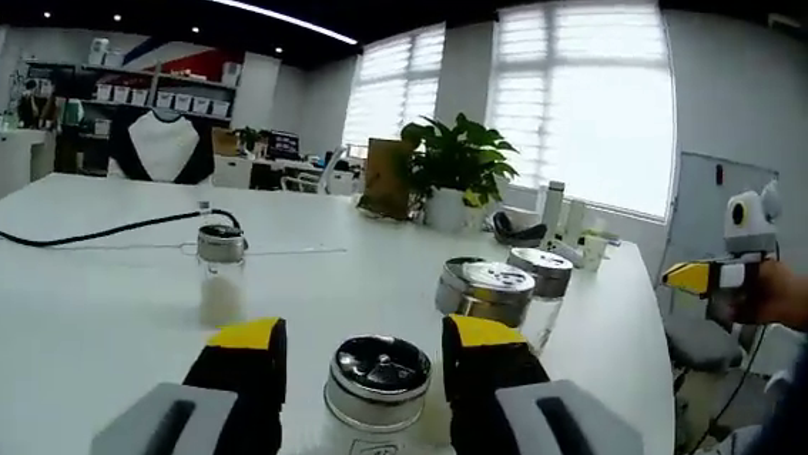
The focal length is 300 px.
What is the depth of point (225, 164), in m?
2.537
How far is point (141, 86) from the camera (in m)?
3.565
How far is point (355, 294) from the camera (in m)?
0.365
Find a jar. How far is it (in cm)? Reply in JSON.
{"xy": [375, 390], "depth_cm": 9.3}
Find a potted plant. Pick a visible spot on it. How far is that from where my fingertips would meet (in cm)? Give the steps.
Where the fingertips would meet: pixel (361, 303), depth ≈ 12.4 cm
Potted plant: pixel (458, 163), depth ≈ 85.6 cm
Forward = object depth - fingertip depth = 85.6 - 12.4 = 73.2 cm
Right of the fingertips ≈ 26.9 cm
Down from the fingertips ≈ -12.3 cm
Total distance = sqrt(forward^2 + right^2 + down^2) = sqrt(73.2^2 + 26.9^2 + (-12.3)^2) = 79.0 cm
